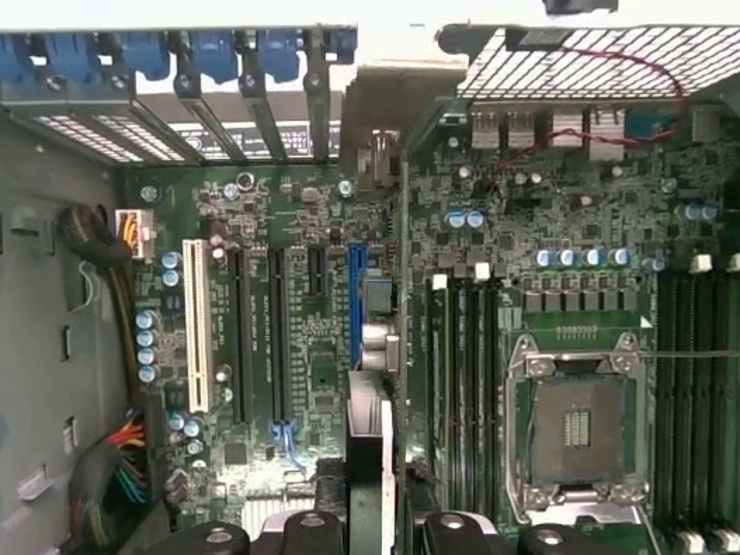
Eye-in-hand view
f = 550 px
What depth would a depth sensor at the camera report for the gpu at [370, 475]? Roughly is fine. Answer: The gpu at [370, 475] sits 13 cm from the camera.
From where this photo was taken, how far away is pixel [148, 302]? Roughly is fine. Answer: From the lens, pixel [148, 302] is about 28 cm away.
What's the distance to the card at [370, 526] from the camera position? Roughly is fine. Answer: Relative to the camera, the card at [370, 526] sits at a depth of 12 cm.
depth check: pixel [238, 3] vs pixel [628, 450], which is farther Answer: For pixel [238, 3] versus pixel [628, 450], the deeper object is pixel [628, 450].
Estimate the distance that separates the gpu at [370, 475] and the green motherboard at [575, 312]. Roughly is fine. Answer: Going straight from the gpu at [370, 475] to the green motherboard at [575, 312] covers 20 cm.
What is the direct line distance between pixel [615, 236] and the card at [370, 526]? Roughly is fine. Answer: Pixel [615, 236] and the card at [370, 526] are 23 cm apart.
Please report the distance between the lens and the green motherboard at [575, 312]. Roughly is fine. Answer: The green motherboard at [575, 312] lies at roughly 30 cm from the camera.
